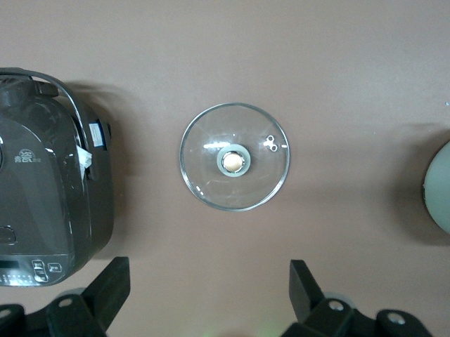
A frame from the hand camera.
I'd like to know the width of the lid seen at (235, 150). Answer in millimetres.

That'd be about 240 millimetres.

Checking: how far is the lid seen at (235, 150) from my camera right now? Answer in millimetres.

It's 557 millimetres away.

